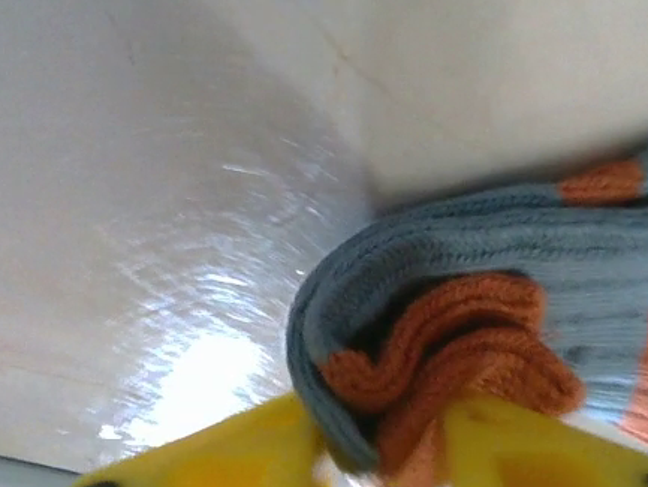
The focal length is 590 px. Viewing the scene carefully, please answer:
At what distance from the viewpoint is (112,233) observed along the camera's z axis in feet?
0.278

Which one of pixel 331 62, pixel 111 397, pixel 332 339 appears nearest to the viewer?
pixel 331 62

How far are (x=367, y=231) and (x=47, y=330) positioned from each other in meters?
0.062

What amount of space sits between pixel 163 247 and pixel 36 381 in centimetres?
5.7

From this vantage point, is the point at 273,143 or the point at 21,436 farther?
the point at 21,436

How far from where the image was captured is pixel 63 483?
187 millimetres

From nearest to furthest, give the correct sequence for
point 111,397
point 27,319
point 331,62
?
point 331,62, point 27,319, point 111,397

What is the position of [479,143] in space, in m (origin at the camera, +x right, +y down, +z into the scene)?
(0.020, -0.013, 0.073)

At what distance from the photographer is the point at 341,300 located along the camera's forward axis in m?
0.082

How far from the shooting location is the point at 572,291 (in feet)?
0.290

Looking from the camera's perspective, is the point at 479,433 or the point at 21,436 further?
the point at 21,436

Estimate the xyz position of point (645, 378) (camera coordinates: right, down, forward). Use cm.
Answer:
(6.2, 2.6, 11.0)

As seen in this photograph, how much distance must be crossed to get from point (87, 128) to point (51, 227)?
0.069ft

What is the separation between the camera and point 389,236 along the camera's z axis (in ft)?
0.261

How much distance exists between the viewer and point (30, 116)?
66 millimetres

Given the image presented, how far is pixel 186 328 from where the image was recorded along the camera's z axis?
110 mm

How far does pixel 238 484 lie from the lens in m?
0.075

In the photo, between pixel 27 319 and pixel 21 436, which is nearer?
pixel 27 319

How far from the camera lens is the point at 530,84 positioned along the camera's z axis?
66 mm

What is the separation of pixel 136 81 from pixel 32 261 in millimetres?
40

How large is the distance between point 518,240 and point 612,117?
2.0cm

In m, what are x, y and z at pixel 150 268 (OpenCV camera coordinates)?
(-0.026, 0.004, 0.093)
